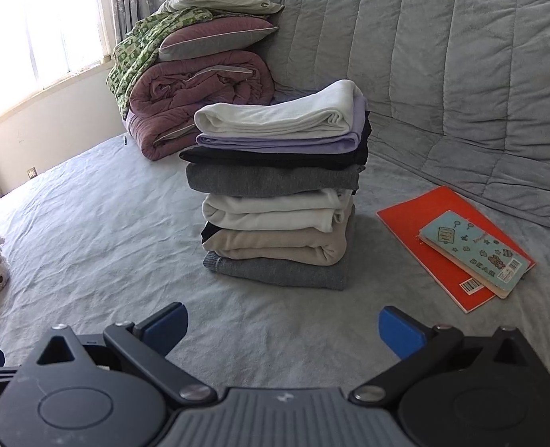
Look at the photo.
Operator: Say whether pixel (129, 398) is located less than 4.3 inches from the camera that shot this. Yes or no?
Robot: Yes
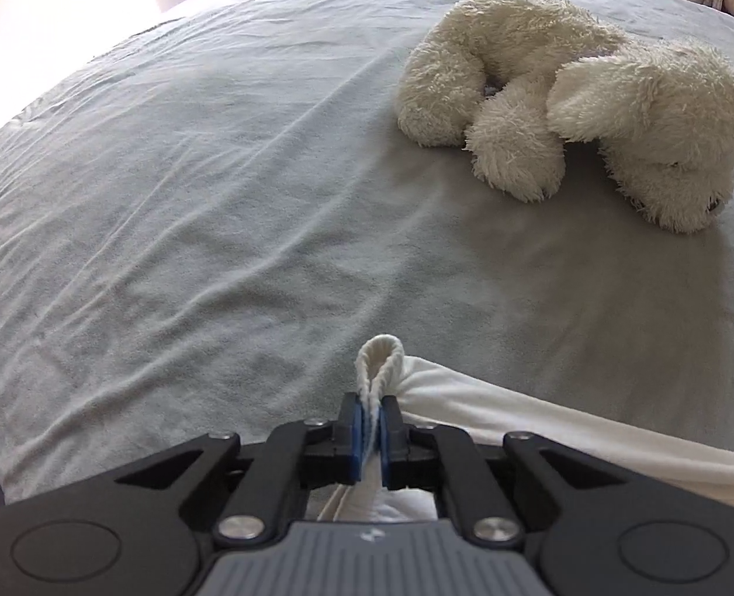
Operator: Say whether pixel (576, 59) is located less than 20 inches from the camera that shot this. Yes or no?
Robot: Yes
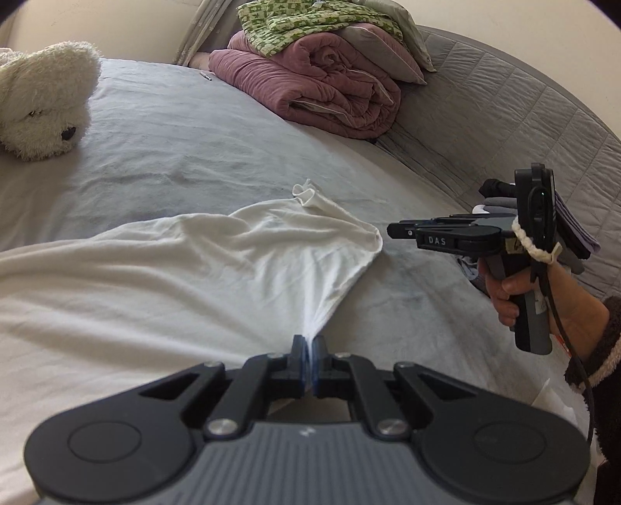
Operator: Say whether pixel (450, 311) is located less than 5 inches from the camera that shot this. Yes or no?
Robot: No
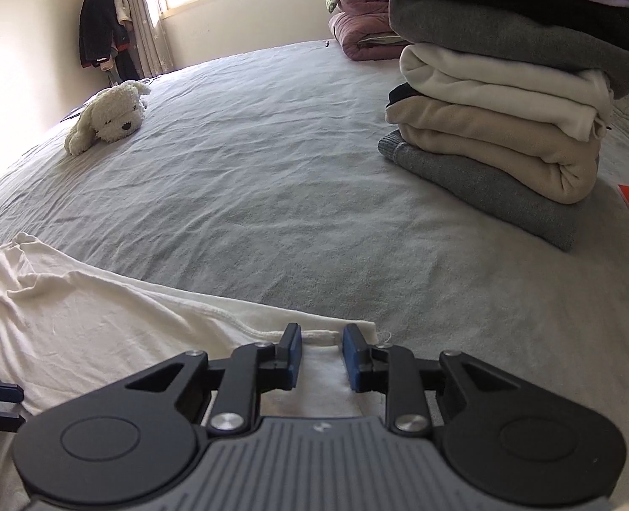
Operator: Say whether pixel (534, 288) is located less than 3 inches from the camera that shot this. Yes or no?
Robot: No
